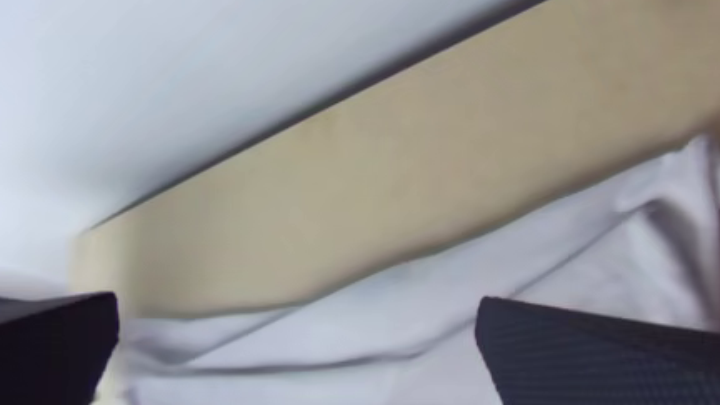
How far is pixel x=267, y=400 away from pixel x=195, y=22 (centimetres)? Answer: 31.3cm
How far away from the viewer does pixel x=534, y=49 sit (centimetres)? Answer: 35.3cm
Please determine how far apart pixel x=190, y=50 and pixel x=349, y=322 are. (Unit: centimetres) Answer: 24.5cm
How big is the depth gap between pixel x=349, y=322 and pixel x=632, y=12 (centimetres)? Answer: 9.1cm
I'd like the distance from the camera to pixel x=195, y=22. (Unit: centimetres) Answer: 40.2cm
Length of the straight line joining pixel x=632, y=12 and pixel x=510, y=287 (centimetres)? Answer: 18.0cm
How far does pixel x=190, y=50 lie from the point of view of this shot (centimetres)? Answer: 43.5cm
